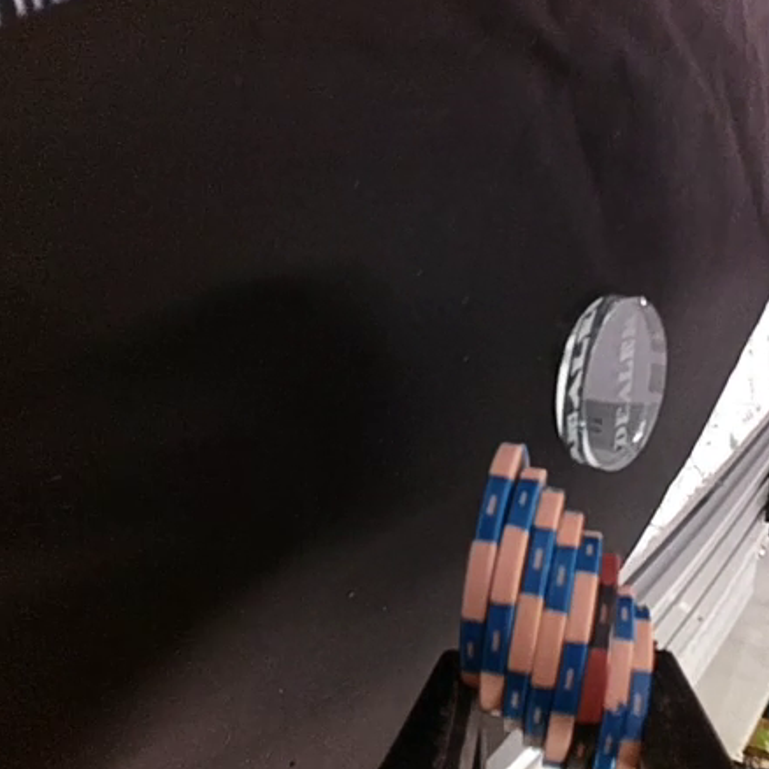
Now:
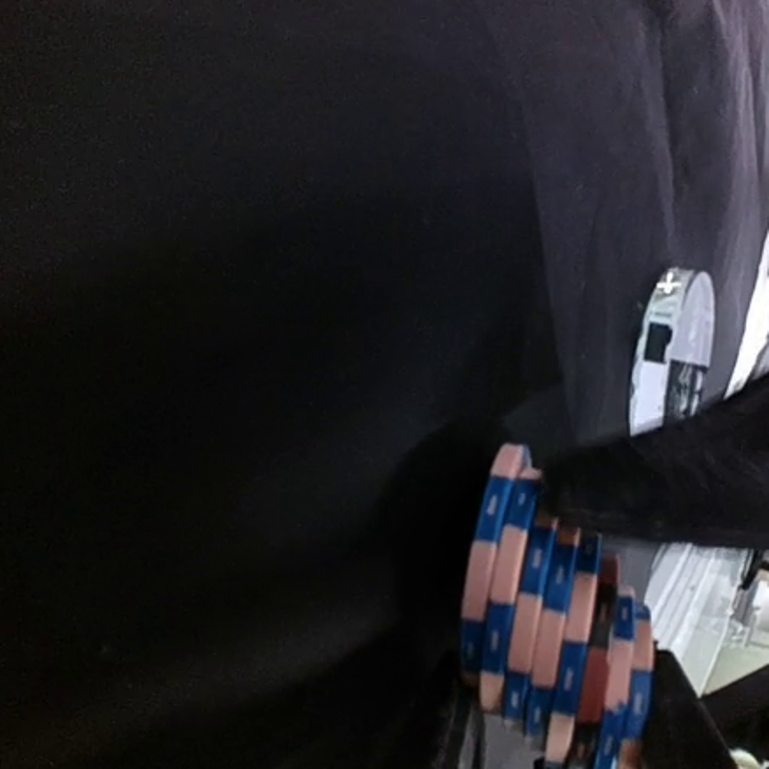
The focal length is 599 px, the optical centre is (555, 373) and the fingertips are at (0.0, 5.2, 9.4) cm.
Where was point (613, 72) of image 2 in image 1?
[489, 127]
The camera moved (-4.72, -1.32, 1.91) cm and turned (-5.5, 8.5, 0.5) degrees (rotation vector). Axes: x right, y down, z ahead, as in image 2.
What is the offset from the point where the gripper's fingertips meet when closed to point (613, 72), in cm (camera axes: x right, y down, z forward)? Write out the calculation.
Same point in image 1: (489, 127)
Lens distortion: noticeable, but triangulation still works here
With the camera's turn undone = (489, 127) rotated by (5.5, -8.5, -0.5) degrees = (389, 49)
Shift in x = 389 - 613 = -224 px
Pixels from centre = 389 - 555 = -166 px
Depth = (focal length * move right - pixels from centre * move ahead) / shift = (599 * (-4.72) - (-166) * 1.91) / (-224) = (-2827.28 - (-317.06)) / (-224) = -2510.22 / (-224) = 11.2 cm
Right of the camera ~ 1.2 cm
Down from the camera ~ -6.2 cm
From the fingertips = (right, down, depth) - fingertips = (1.2, -6.2, 11.2) - (0.0, 5.2, 9.4) = (1.2, -11.4, 1.8) cm
Between the fingers? no
